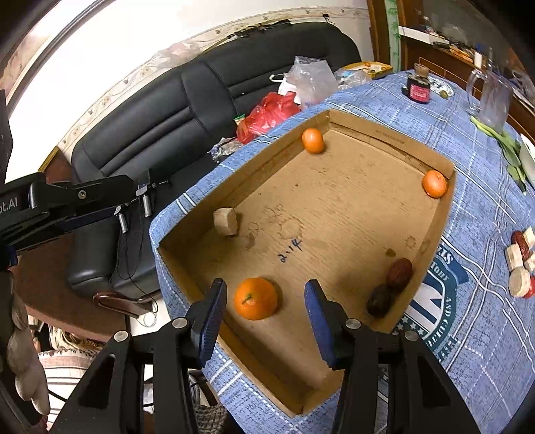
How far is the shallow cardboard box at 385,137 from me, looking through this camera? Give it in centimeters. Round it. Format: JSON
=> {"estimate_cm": 22}
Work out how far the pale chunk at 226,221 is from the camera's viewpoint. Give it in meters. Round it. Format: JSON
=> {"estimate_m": 0.20}
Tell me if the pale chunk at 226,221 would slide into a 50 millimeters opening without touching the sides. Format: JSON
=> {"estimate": true}
